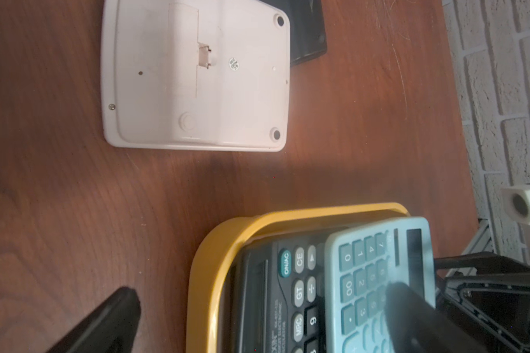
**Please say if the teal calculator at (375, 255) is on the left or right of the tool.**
right

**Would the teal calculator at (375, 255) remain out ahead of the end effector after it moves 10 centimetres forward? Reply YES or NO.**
NO

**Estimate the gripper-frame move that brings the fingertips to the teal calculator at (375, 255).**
right by 8.2 centimetres / down by 6.7 centimetres / forward by 7.6 centimetres

